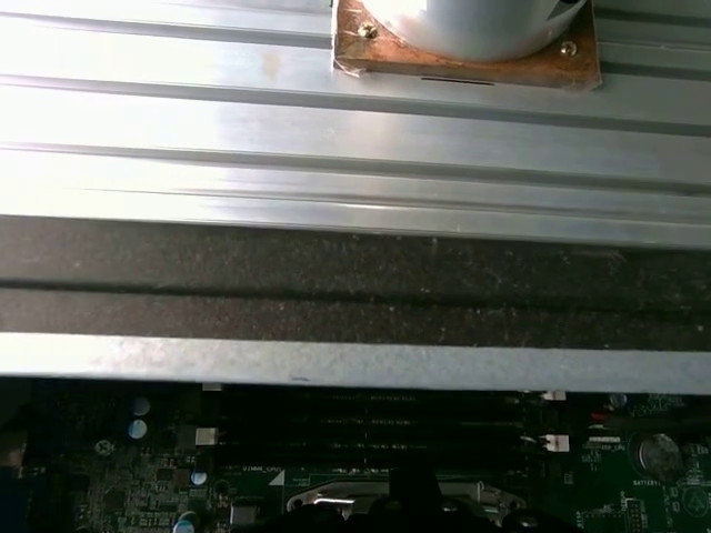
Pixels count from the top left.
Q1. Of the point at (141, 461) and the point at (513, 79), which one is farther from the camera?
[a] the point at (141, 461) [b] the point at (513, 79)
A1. b

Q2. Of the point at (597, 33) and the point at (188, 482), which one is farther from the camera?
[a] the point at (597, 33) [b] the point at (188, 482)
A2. a

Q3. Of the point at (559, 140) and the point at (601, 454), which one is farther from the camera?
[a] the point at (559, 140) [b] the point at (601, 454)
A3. a

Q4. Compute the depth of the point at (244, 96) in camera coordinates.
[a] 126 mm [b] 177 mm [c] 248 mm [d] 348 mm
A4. c

